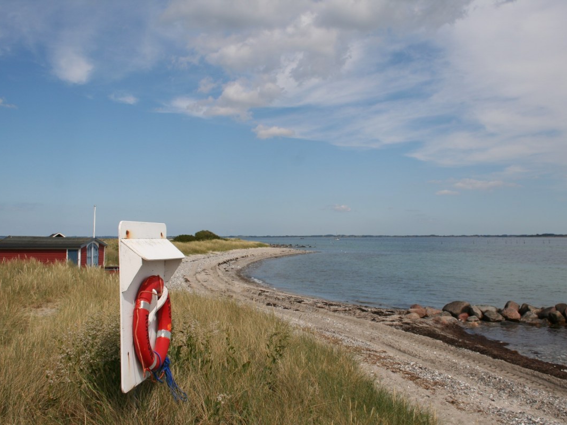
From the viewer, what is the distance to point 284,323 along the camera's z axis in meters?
7.52

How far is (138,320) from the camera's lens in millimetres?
3069

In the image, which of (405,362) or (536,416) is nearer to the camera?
(536,416)

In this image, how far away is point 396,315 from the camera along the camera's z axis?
1709 centimetres

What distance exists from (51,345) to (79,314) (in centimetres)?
165

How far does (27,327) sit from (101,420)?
3436 mm

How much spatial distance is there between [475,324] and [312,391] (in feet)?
46.0

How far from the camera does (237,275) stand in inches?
1346

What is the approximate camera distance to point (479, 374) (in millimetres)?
9230

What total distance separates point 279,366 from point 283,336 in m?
0.62

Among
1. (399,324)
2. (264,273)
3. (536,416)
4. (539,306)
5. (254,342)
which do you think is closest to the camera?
(254,342)

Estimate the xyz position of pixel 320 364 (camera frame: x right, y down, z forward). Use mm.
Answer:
(454, 1881, 5312)

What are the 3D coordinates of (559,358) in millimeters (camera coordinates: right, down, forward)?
(7391, 3929, 11446)

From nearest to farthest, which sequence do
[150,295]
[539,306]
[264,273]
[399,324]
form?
1. [150,295]
2. [399,324]
3. [539,306]
4. [264,273]

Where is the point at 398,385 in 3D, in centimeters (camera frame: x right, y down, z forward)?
(190, 286, 708)

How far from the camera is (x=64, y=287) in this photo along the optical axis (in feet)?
31.0

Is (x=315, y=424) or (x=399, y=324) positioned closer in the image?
(x=315, y=424)

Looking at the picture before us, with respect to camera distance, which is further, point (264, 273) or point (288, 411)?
point (264, 273)

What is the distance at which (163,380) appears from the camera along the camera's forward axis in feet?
12.4

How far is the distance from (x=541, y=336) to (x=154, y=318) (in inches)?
596

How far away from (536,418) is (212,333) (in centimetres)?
532

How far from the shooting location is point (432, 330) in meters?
14.6

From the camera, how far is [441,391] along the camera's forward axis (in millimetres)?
7301
